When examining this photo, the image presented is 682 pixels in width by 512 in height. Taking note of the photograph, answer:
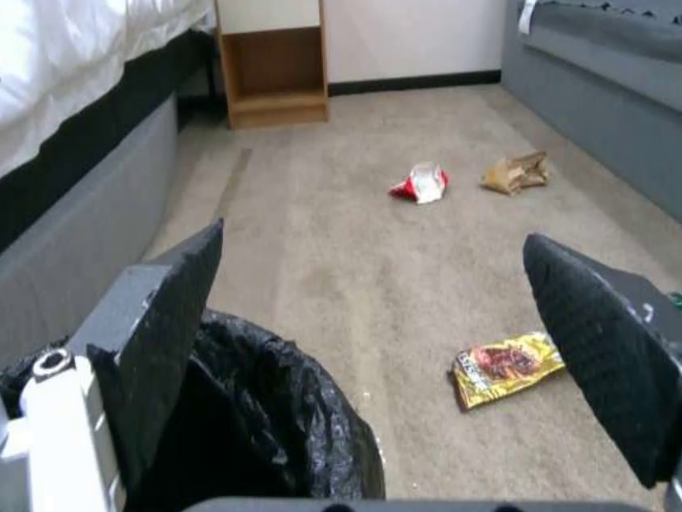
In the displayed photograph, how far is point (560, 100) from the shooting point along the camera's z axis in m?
1.288

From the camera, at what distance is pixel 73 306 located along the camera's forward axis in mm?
654

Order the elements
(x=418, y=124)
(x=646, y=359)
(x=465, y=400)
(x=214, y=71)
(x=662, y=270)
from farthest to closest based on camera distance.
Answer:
(x=214, y=71) → (x=418, y=124) → (x=662, y=270) → (x=465, y=400) → (x=646, y=359)

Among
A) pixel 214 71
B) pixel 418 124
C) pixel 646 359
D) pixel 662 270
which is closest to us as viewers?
pixel 646 359

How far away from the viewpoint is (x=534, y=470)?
491 mm

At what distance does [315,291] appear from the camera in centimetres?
78.4

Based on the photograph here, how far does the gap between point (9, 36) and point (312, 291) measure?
1.760ft

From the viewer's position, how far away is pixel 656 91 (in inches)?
34.21

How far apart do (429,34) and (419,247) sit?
1.177 m

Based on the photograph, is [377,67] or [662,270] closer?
[662,270]

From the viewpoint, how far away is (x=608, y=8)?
103.0 cm

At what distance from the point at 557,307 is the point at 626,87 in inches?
44.08

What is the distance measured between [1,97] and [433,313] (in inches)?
26.23

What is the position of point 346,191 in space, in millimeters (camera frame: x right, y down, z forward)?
(16, -135, 1098)

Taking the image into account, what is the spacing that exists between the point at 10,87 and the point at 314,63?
136.1 cm

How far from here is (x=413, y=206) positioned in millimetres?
1012

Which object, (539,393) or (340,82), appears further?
(340,82)

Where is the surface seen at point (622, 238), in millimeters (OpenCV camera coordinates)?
(615, -29, 847)

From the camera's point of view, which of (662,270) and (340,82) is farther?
(340,82)

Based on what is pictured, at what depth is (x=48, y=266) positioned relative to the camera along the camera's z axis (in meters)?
0.594

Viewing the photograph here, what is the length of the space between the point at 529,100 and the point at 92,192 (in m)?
1.483

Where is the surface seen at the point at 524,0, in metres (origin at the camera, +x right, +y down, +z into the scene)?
(0.699, -0.728, 1.461)

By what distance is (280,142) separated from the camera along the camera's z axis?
1.429 m
